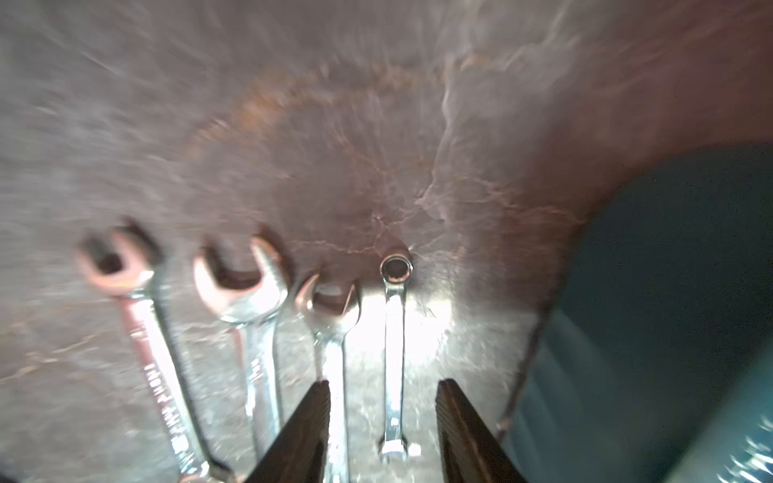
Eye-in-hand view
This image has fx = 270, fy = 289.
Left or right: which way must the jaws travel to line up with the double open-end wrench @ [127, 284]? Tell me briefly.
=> Left, no doubt.
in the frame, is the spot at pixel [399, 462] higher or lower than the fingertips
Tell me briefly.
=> The spot at pixel [399, 462] is lower in the frame.
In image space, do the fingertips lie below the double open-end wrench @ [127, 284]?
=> Yes.
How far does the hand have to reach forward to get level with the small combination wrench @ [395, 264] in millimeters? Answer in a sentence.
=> I'd say 30 mm.
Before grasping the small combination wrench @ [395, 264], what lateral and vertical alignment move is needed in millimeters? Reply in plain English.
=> Needs 5 mm to the right and 31 mm up to point at the small combination wrench @ [395, 264].
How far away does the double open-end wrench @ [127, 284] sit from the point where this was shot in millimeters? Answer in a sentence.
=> That's 105 mm.
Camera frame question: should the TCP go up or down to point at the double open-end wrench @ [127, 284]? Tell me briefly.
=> Up, in the image.
